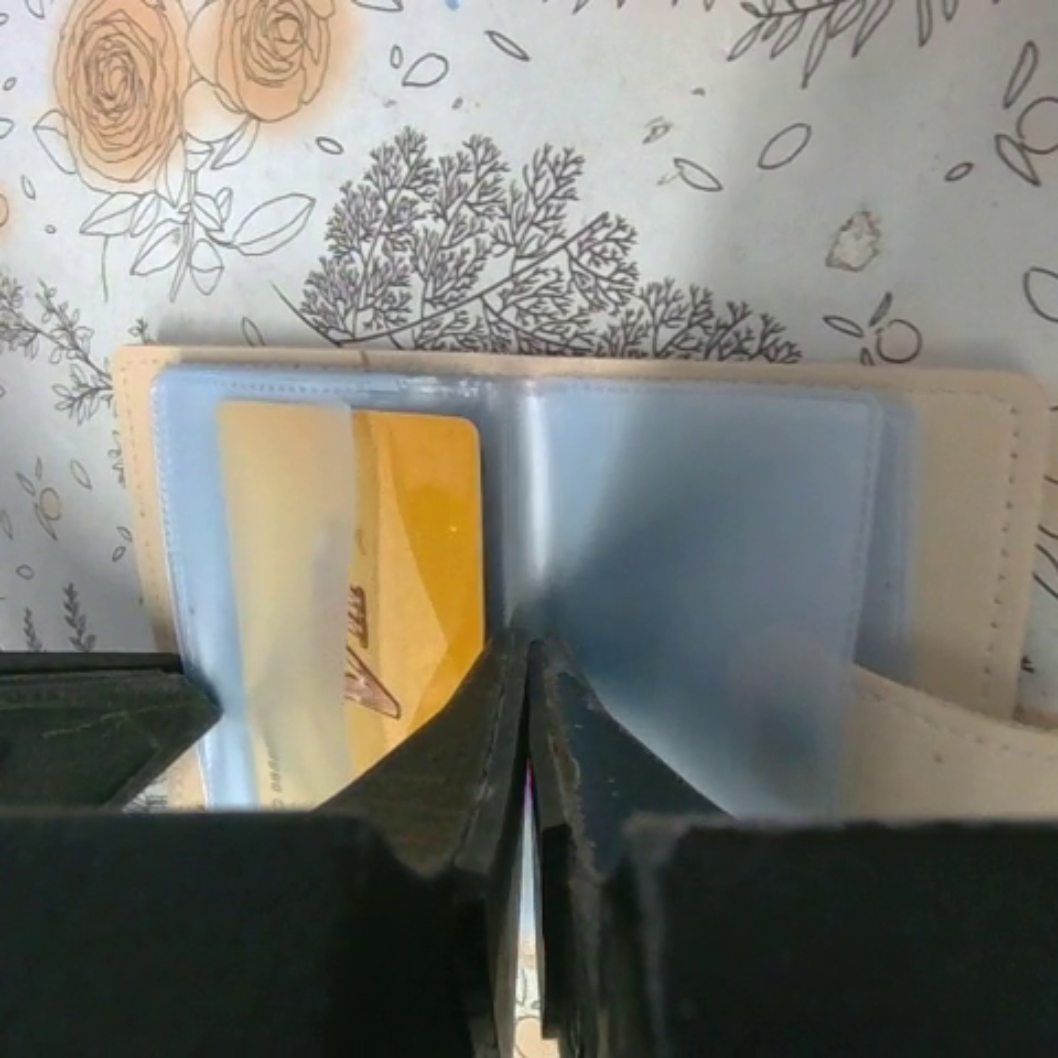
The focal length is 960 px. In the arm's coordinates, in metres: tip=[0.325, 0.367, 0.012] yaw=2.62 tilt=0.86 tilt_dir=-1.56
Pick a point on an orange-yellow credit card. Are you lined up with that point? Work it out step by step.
Orange-yellow credit card: at (417, 560)
Where the gripper would land, going straight down: (548, 647)
Error right in the picture ≈ -0.020 m
Error up in the picture ≈ 0.014 m
Picture right, in the arm's axes = (cos(yaw), sin(yaw)) = (cos(2.62), sin(2.62)) = (-0.867, 0.498)
Picture up, in the arm's axes = (-sin(yaw), cos(yaw)) = (-0.498, -0.867)
Move = error right · picture right + error up · picture up = -0.020 · (-0.867, 0.498) + 0.014 · (-0.498, -0.867) = (0.010, -0.022) m
Goal = tip + move = (0.325, 0.367) + (0.010, -0.022) = (0.335, 0.345) m
Distance to move = √(0.010² + (-0.022)²) = 0.024 m
Lined up (within 0.02 m)? 0.024 ≥ 0.02, so no
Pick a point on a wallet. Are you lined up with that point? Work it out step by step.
Wallet: at (761, 523)
Where the gripper would land, going straight down: (548, 647)
Error right in the picture ≈ 0.035 m
Error up in the picture ≈ 0.023 m
Picture right, in the arm's axes = (cos(yaw), sin(yaw)) = (cos(2.62), sin(2.62)) = (-0.867, 0.498)
Picture up, in the arm's axes = (-sin(yaw), cos(yaw)) = (-0.498, -0.867)
Move = error right · picture right + error up · picture up = 0.035 · (-0.867, 0.498) + 0.023 · (-0.498, -0.867) = (-0.042, -0.003) m
Goal = tip + move = (0.325, 0.367) + (-0.042, -0.003) = (0.283, 0.364) m
Distance to move = √((-0.042)² + (-0.003)²) = 0.042 m
Lined up (within 0.02 m)? 0.042 ≥ 0.02, so no
